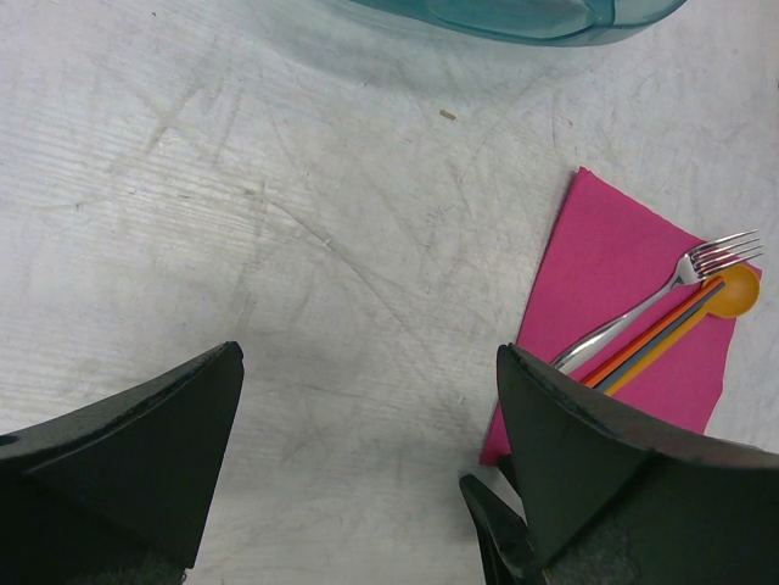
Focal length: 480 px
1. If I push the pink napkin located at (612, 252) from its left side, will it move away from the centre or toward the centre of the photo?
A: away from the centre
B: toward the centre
A
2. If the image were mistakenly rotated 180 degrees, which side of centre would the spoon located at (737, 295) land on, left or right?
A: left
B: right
A
